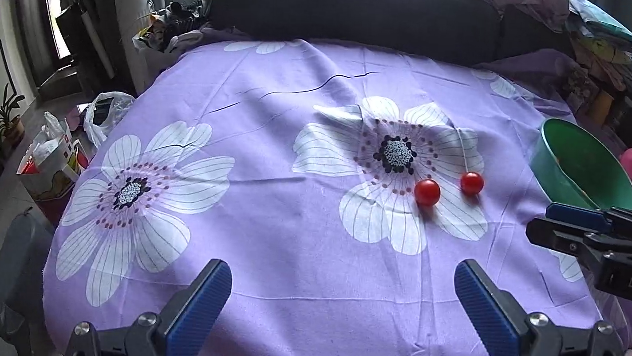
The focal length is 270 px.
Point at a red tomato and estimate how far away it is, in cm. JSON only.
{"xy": [428, 192], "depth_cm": 27.0}
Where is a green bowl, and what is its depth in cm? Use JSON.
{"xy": [575, 170], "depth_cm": 34.1}
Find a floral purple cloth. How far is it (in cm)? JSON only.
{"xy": [277, 160], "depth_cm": 27.6}
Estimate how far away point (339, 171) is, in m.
0.269
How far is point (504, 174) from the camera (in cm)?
30.3
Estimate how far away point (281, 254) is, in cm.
20.0
